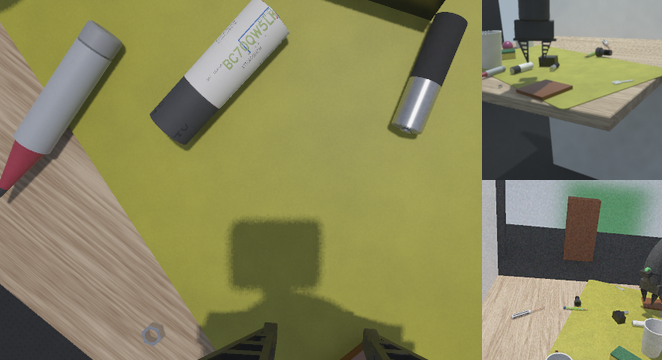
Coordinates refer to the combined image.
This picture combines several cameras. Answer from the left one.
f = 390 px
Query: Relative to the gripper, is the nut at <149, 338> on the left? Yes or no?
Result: yes
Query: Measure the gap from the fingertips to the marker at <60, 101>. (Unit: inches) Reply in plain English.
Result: From the end effector fingertips to the marker at <60, 101> it is 6.1 in.
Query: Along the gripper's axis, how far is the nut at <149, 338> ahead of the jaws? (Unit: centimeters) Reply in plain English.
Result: Only counting the approach direction, the nut at <149, 338> is forward of the fingertip plane by 5.4 cm.
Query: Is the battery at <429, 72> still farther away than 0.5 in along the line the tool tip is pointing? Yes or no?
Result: yes
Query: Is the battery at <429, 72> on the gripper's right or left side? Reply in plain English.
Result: With respect to the fingers, the battery at <429, 72> is located on the right.
